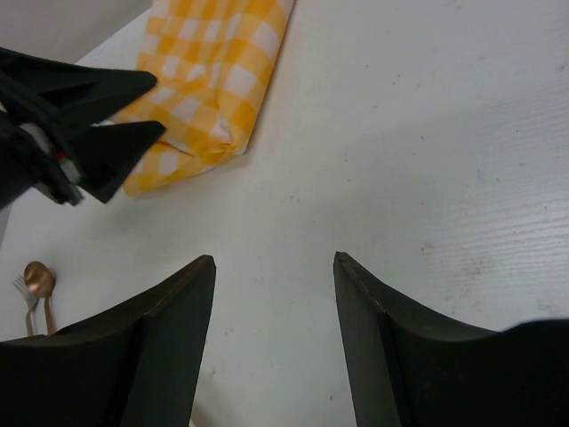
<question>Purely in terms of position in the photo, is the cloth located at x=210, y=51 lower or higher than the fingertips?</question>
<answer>higher</answer>
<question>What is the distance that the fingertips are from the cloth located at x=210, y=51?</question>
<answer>320mm</answer>
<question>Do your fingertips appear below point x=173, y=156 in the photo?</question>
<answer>yes</answer>
